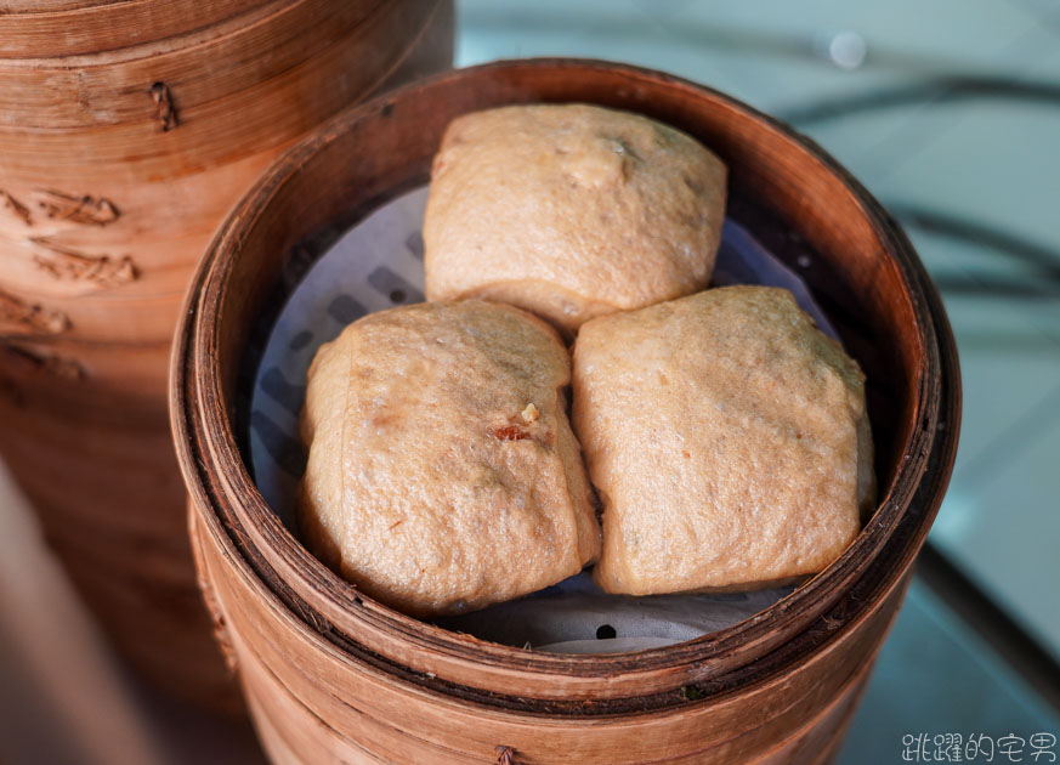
Hey, which is nearer the camera, the white paper liner or the browned steamed bun at column 445, row 458? -> browned steamed bun
is the surface at column 794, row 266 behind the surface at column 716, row 656 depth-wise -> Yes
what depth is the bamboo steamer rim at column 505, row 661 at
I need it in mm. Just the number. -> 326
What's the depth to the surface at column 621, row 294 (mm)? Just the number. -> 385
Work out how far the surface at column 407, row 559 is from the camera's viewpoint. I need it in mm. Just the number. -> 347
